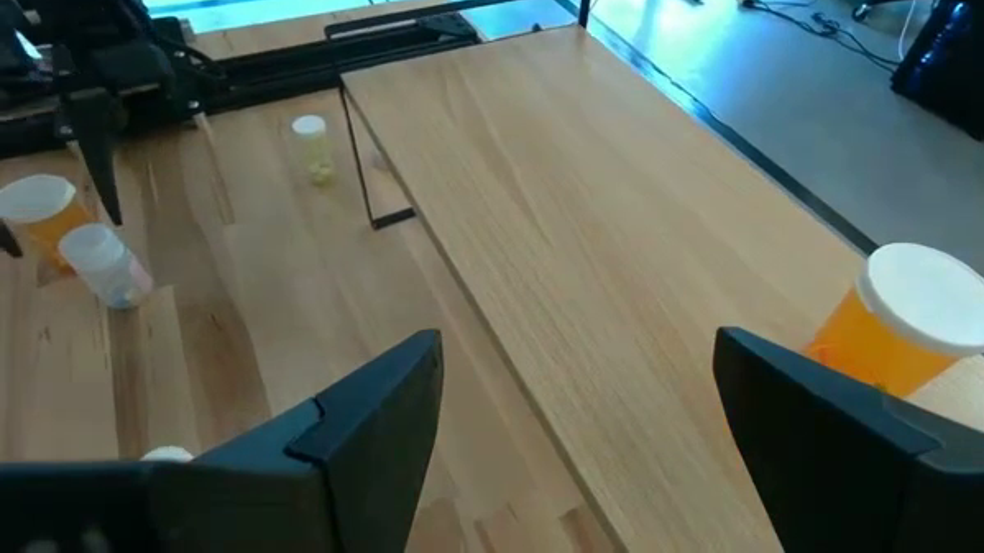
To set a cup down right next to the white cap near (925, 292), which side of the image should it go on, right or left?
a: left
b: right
b
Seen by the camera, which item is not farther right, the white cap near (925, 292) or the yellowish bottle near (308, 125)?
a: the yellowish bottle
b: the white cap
a
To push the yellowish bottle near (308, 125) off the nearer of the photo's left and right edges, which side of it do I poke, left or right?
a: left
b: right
b
